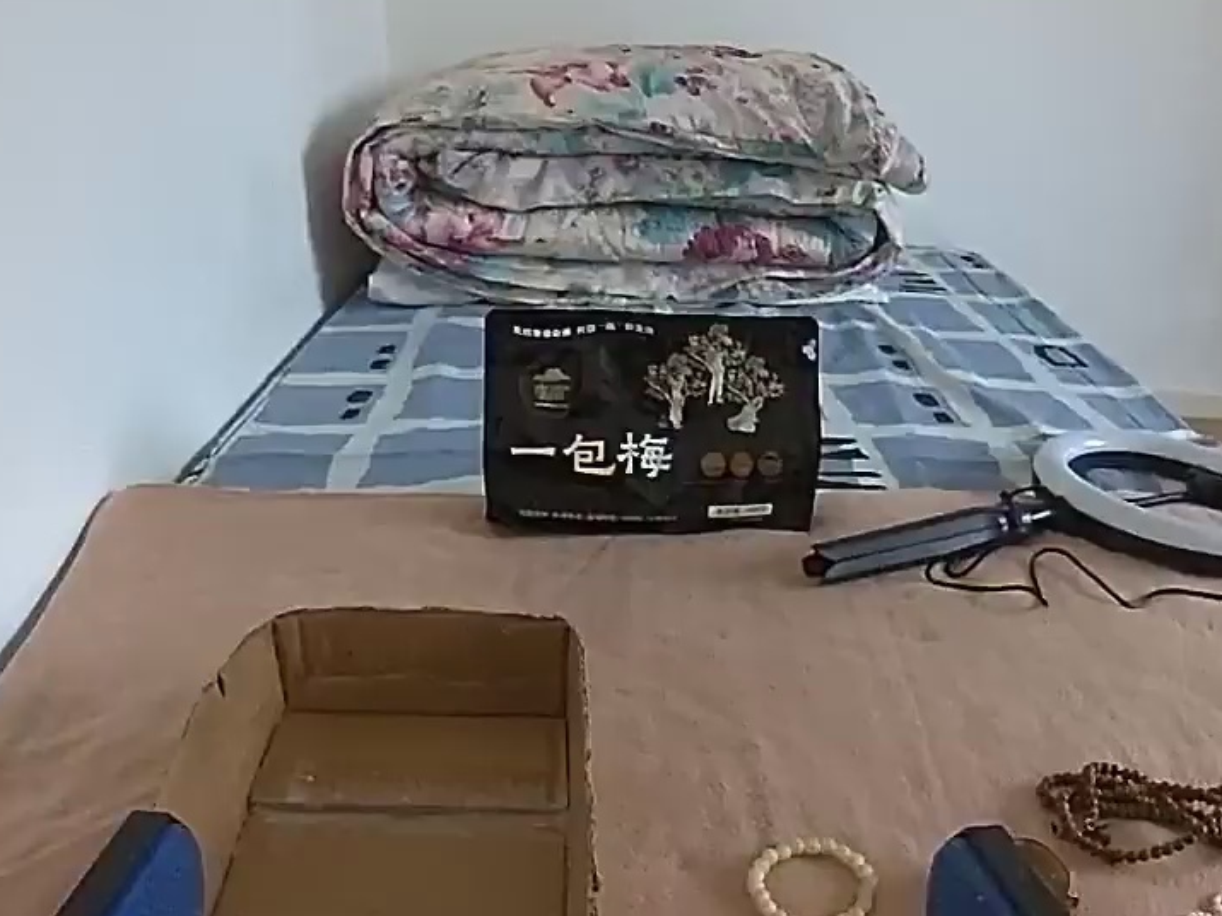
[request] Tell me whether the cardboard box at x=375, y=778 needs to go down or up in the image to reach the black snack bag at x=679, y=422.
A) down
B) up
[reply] B) up
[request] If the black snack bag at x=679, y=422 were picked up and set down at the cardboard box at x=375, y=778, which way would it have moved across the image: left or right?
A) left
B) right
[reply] A) left
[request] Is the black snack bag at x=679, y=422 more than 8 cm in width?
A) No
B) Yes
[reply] B) Yes
